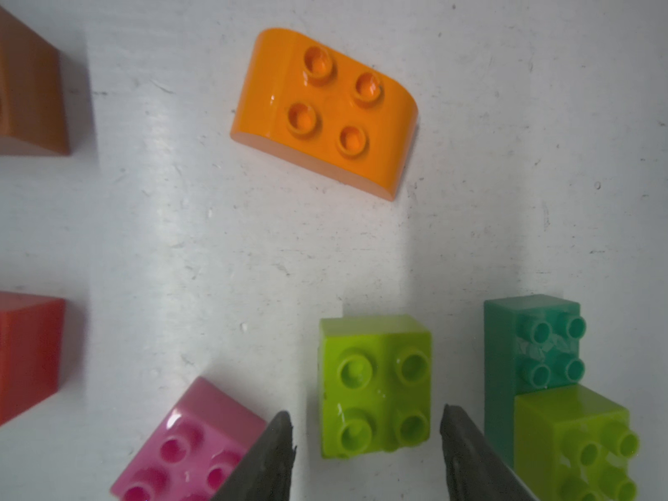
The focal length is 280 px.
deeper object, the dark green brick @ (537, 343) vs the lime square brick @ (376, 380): dark green brick
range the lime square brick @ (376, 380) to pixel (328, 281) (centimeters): 4.1
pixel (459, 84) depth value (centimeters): 11.8
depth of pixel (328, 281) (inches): 4.4
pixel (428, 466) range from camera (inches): 4.9
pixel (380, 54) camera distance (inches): 4.4
